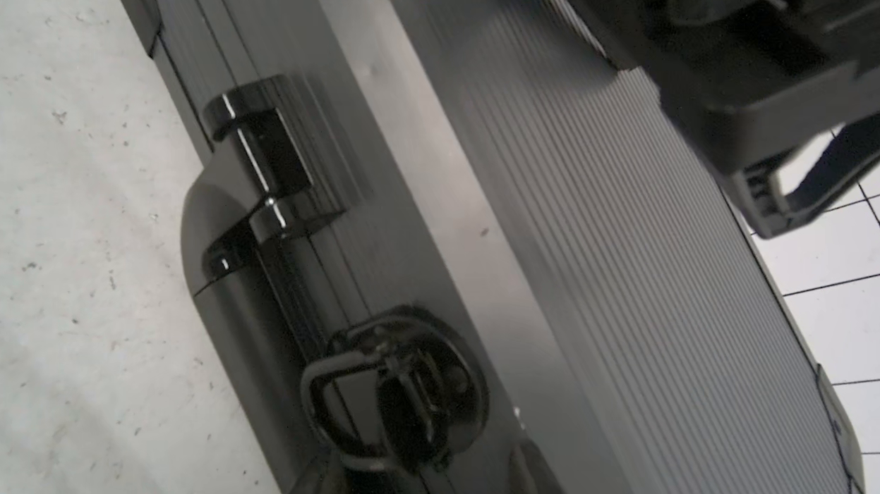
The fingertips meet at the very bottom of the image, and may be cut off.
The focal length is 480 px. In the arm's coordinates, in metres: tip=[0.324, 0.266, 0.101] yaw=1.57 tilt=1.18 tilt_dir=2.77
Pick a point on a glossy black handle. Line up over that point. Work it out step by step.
Glossy black handle: at (218, 247)
Spot straight below the gripper: (421, 477)
Gap right in the image ≈ -0.041 m
Gap up in the image ≈ 0.052 m
Image right, in the arm's axes = (cos(yaw), sin(yaw)) = (cos(1.57), sin(1.57)) = (0.001, 1.000)
Image up, in the arm's axes = (-sin(yaw), cos(yaw)) = (-1.000, 0.001)
Move = gap right × image right + gap up × image up = -0.041 × (0.001, 1.000) + 0.052 × (-1.000, 0.001) = (-0.052, -0.041) m
New position = tip + move = (0.324, 0.266) + (-0.052, -0.041) = (0.272, 0.225) m
Length of the move = √((-0.052)² + (-0.041)²) = 0.066 m
Lined up to begin with (within 0.02 m)? 0.066 ≥ 0.02, so no
